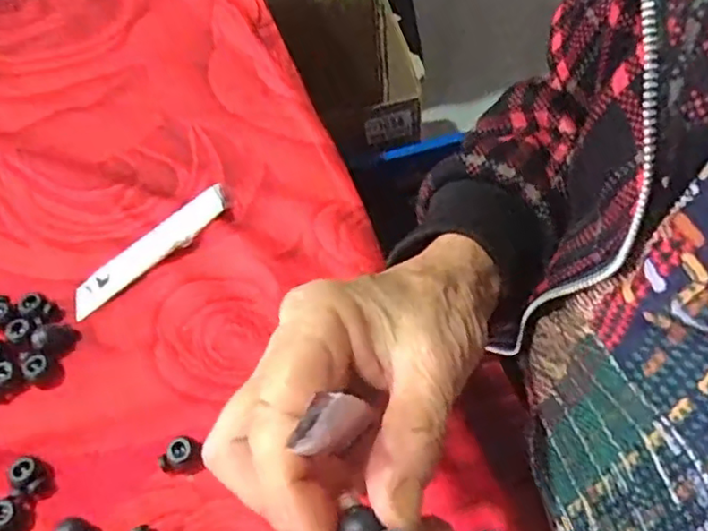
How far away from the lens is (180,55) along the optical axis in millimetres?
483

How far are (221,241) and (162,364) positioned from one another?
0.253 ft

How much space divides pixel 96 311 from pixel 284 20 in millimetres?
832

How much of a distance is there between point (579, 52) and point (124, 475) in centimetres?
29.8

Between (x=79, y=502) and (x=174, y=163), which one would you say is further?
(x=174, y=163)

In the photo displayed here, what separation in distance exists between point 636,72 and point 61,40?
423 millimetres

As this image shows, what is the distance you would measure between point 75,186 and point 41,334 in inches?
4.07

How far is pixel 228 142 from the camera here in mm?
423

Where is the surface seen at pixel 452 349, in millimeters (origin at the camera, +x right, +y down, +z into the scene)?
(33, 28, 213)

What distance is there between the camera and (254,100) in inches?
17.62

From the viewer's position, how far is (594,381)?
24.7cm

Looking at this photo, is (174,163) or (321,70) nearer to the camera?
(174,163)

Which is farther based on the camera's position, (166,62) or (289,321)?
(166,62)

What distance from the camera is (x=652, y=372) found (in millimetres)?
216

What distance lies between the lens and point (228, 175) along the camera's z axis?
40.6 centimetres

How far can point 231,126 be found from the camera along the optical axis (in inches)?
16.99

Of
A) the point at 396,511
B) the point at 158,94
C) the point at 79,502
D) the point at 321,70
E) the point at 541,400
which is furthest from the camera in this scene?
the point at 321,70

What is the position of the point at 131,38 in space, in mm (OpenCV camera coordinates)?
(-169, -172, 495)

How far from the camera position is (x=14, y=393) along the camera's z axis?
33.5 cm

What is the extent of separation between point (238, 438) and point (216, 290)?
0.163m

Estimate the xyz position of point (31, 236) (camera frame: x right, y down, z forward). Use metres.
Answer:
(-0.190, -0.017, 0.389)

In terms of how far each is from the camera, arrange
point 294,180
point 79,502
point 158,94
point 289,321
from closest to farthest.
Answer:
point 289,321
point 79,502
point 294,180
point 158,94

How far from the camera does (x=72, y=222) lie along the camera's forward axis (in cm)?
39.4
